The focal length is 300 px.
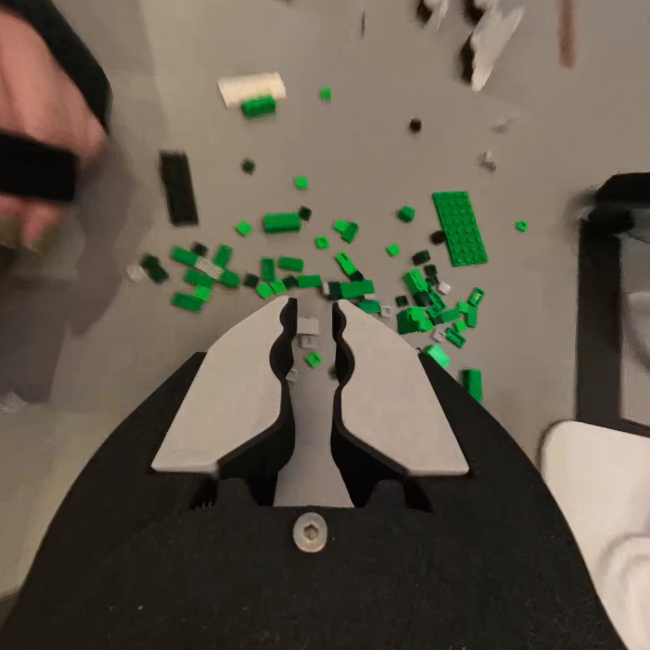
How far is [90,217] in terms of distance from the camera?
0.578ft

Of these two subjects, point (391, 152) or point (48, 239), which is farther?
point (391, 152)

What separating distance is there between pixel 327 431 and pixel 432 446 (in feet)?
0.422

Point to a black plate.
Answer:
(178, 187)

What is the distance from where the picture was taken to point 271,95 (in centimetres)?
21.8

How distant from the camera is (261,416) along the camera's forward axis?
7.3cm

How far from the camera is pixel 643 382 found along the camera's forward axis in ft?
0.881

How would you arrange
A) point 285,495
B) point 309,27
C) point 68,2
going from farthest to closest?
point 309,27, point 68,2, point 285,495

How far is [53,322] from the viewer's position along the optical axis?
160mm

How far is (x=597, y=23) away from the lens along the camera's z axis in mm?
428

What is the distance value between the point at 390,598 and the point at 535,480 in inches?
1.55

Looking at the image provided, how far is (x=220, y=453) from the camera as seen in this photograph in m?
0.064

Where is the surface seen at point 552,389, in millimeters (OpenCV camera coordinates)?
(176, 50, 242)

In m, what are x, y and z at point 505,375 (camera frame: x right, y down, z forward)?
(0.135, 0.038, 0.232)

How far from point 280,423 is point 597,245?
1.160ft

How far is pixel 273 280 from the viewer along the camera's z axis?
195 mm

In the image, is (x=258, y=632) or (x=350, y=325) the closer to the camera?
(x=258, y=632)

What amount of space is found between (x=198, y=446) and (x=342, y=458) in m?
0.034
